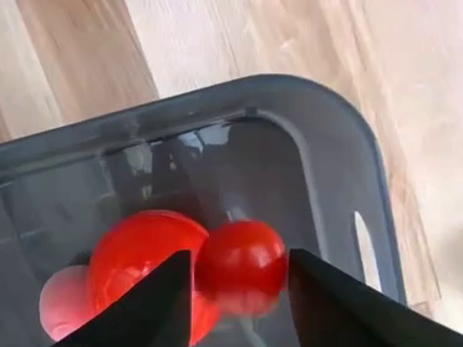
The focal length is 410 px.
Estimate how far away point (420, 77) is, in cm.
15.8
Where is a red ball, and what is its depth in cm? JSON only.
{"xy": [156, 233], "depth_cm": 14.3}
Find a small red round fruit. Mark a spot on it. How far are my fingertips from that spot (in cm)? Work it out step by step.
Where the fingertips would meet: at (246, 266), depth ~ 10.9 cm
Small red round fruit: at (242, 260), depth ~ 9.7 cm
Forward = object depth - fingertip depth = 9.7 - 10.9 = -1.2 cm
Right of the fingertips ~ -0.2 cm
Down from the fingertips ~ -0.3 cm
Distance = sqrt(forward**2 + right**2 + down**2) = sqrt((-1.2)**2 + (-0.2)**2 + (-0.3)**2) = 1.3 cm
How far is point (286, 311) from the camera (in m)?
0.185
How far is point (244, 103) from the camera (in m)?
0.166
